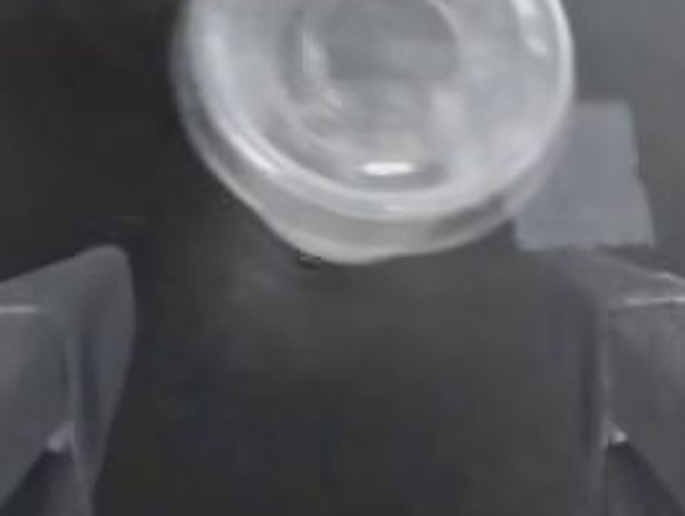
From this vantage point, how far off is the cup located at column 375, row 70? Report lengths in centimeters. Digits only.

20.0

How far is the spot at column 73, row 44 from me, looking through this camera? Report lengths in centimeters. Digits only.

21.9

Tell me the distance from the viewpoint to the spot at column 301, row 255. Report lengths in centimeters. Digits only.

21.1

